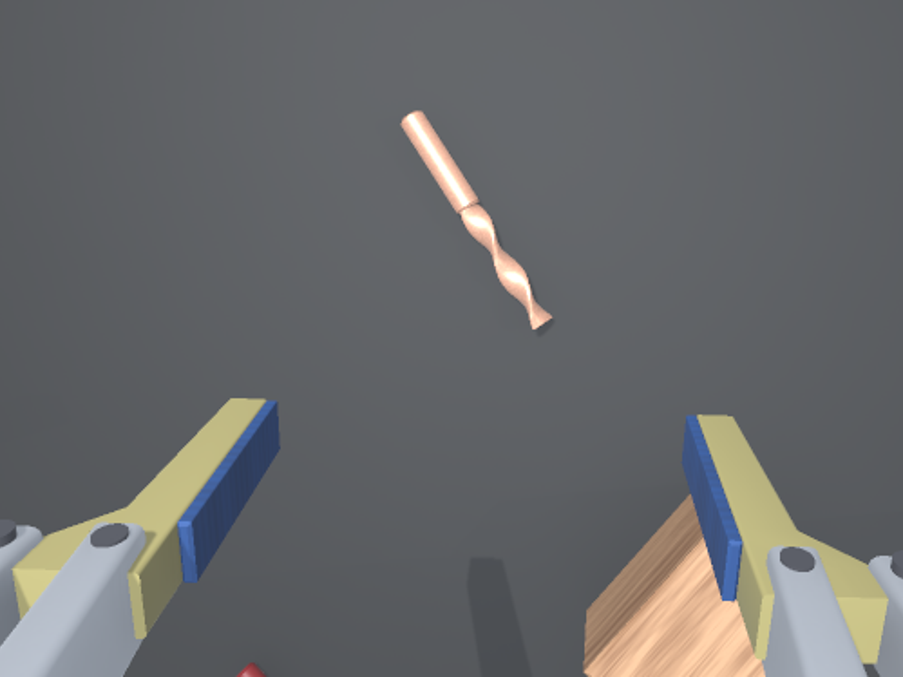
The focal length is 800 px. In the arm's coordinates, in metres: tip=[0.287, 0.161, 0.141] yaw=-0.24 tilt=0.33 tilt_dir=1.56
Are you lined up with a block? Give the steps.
Block: at (668, 614)
Where the gripper would land: (539, 360)
Offset right in the picture ≈ 0.045 m
Offset up in the picture ≈ -0.068 m
Picture right, in the arm's axes = (cos(yaw), sin(yaw)) = (cos(-0.24), sin(-0.24)) = (0.971, -0.238)
Picture up, in the arm's axes = (-sin(yaw), cos(yaw)) = (0.238, 0.971)
Move = offset right × picture right + offset up × picture up = 0.045 × (0.971, -0.238) + (-0.068) × (0.238, 0.971) = (0.028, -0.077) m
New position = tip + move = (0.287, 0.161) + (0.028, -0.077) = (0.315, 0.084) m
Distance to move = √(0.028² + (-0.077)²) = 0.082 m
Lined up (within 0.02 m)? 0.082 ≥ 0.02, so no
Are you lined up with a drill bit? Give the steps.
Drill bit: at (471, 210)
Where the gripper would land: (539, 360)
Offset right in the picture ≈ -0.026 m
Offset up in the picture ≈ 0.053 m
Picture right, in the arm's axes = (cos(yaw), sin(yaw)) = (cos(-0.24), sin(-0.24)) = (0.971, -0.238)
Picture up, in the arm's axes = (-sin(yaw), cos(yaw)) = (0.238, 0.971)
Move = offset right × picture right + offset up × picture up = -0.026 × (0.971, -0.238) + 0.053 × (0.238, 0.971) = (-0.013, 0.058) m
New position = tip + move = (0.287, 0.161) + (-0.013, 0.058) = (0.274, 0.219) m
Distance to move = √((-0.013)² + 0.058²) = 0.059 m
Lined up (within 0.02 m)? 0.059 ≥ 0.02, so no
